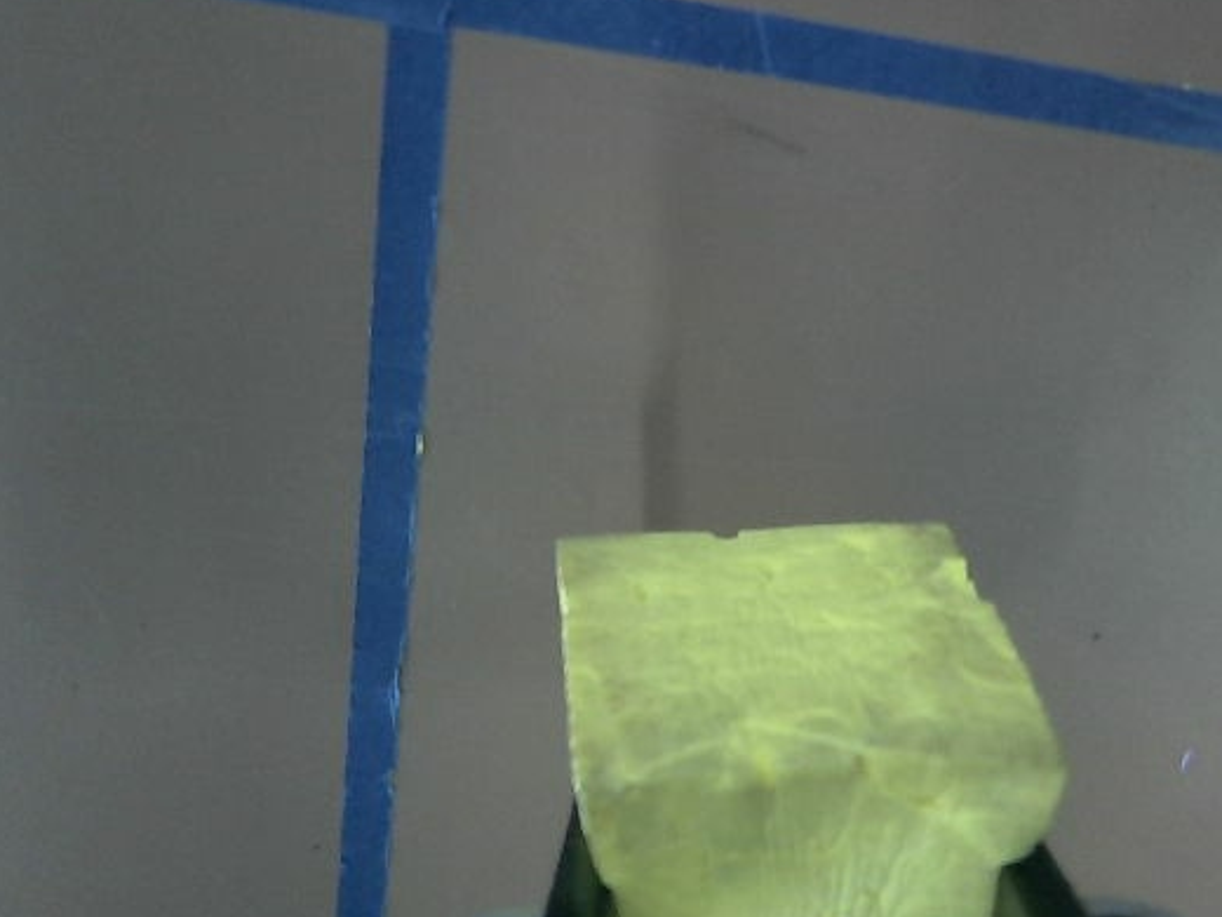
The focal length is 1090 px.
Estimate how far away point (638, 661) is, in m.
0.14
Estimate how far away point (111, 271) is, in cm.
18.1
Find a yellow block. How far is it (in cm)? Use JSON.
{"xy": [818, 758], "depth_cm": 12.7}
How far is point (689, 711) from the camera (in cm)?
13.3
